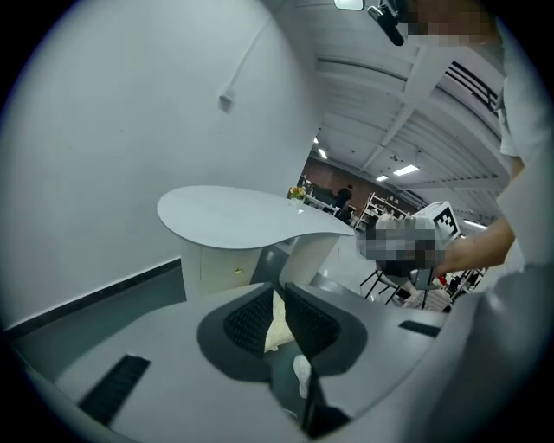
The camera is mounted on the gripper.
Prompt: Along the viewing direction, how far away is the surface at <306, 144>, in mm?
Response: 2088 mm

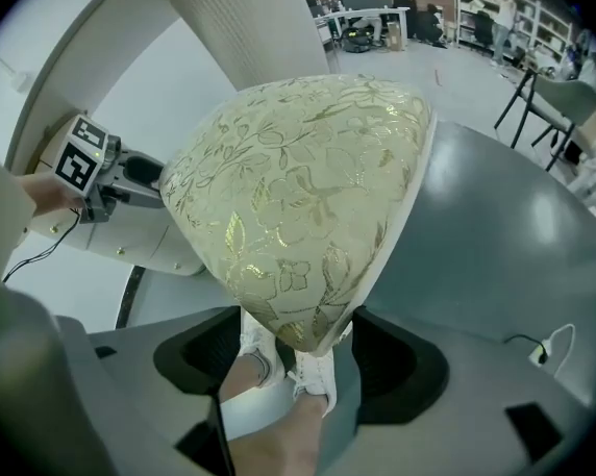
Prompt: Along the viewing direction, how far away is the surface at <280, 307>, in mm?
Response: 81 mm

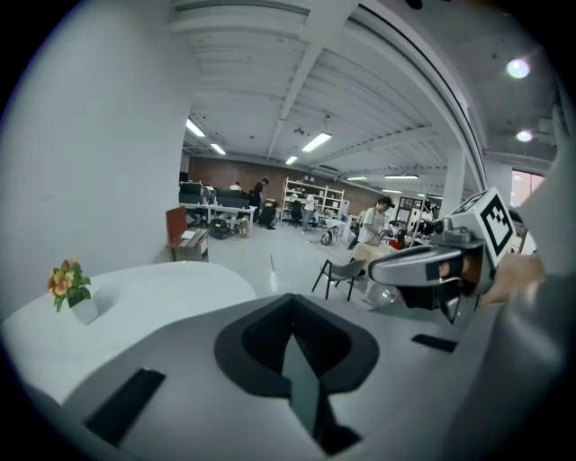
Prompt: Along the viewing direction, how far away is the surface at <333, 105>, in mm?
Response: 1753 mm

